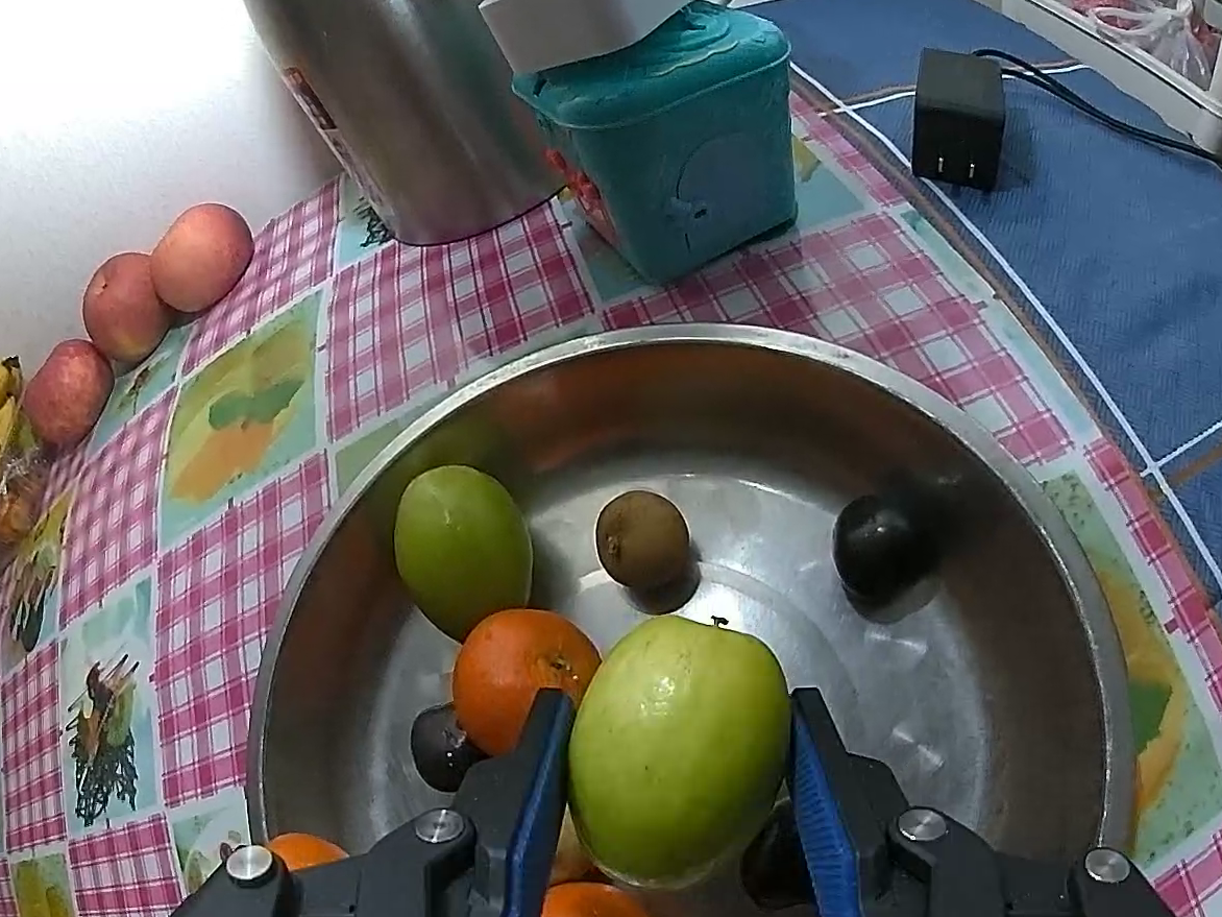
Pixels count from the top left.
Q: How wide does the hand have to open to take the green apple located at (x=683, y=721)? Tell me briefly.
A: Probably around 0.036 m.
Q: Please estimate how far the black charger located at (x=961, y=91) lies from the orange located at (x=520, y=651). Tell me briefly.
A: Roughly 0.262 m.
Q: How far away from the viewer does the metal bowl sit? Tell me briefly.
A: It's about 0.146 m away.
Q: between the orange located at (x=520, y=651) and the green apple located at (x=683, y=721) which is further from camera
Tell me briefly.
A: Looks like the orange.
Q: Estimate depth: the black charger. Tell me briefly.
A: Its depth is about 0.192 m.
